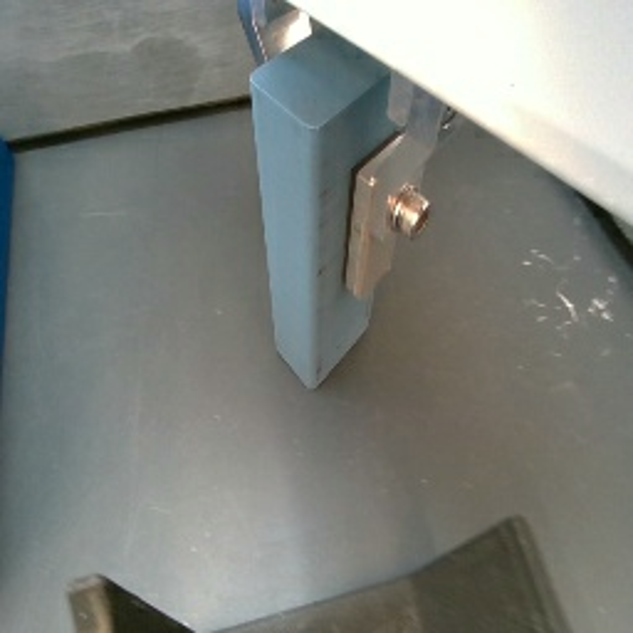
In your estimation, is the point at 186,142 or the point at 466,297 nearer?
the point at 466,297

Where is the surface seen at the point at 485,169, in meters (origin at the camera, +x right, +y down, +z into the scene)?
(0.111, -0.070, 0.241)

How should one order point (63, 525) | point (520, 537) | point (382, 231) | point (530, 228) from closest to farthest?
point (520, 537) < point (382, 231) < point (63, 525) < point (530, 228)

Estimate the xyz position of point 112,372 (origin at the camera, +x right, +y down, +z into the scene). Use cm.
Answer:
(-9.3, 1.9, 18.3)

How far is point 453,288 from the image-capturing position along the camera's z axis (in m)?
0.197

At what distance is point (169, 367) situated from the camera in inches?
7.21

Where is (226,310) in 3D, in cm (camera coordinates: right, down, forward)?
(-4.2, -0.3, 19.7)

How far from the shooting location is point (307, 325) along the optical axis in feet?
0.517

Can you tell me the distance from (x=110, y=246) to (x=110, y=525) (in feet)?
0.409

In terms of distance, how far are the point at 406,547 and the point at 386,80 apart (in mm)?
120

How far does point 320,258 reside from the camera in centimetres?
13.5

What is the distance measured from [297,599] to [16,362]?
0.161 metres

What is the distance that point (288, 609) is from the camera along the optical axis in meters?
0.133

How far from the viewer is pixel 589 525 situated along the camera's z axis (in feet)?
0.464

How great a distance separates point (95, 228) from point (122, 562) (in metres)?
0.152

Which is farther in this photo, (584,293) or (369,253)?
(584,293)

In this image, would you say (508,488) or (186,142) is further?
(186,142)

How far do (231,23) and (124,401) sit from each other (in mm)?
210

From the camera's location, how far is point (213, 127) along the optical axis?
0.909ft

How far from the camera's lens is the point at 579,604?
130mm

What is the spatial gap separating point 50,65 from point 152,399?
0.692 ft

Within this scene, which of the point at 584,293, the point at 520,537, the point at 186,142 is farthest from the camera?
the point at 186,142

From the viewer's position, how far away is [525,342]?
0.180 meters
